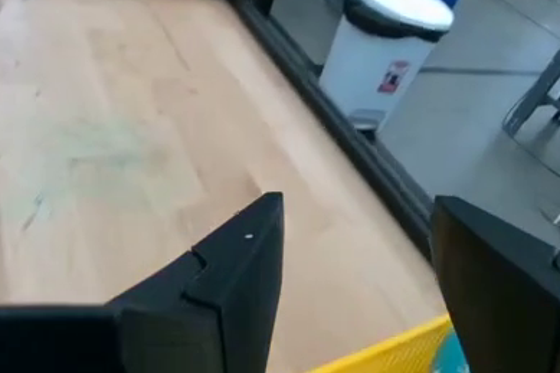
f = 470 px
fingertips to the small yellow basket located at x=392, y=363 (mm): 203
